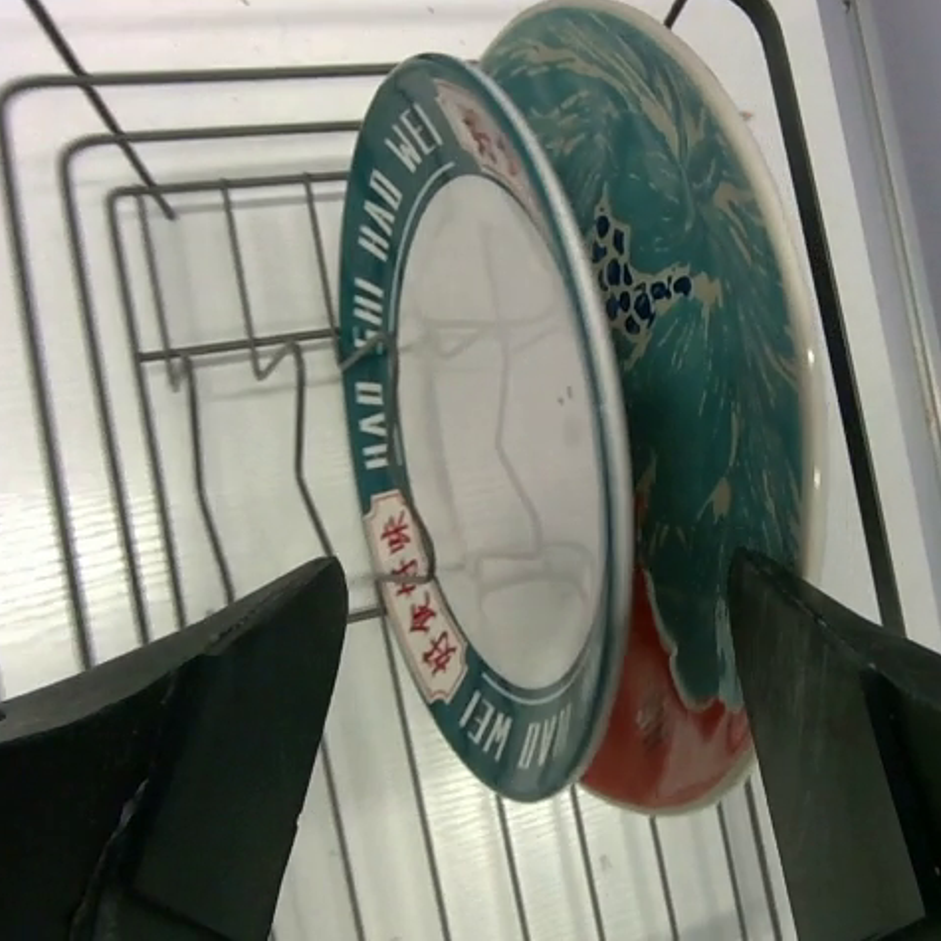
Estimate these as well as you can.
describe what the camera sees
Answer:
A black two-fingered gripper is over a wire rack on a white surface, with a white-centred, teal-rimmed plate and a teal and red patterned plate standing upright in it.
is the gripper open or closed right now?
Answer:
The gripper is open.
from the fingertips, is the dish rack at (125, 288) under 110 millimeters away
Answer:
nope
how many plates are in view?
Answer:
two plates
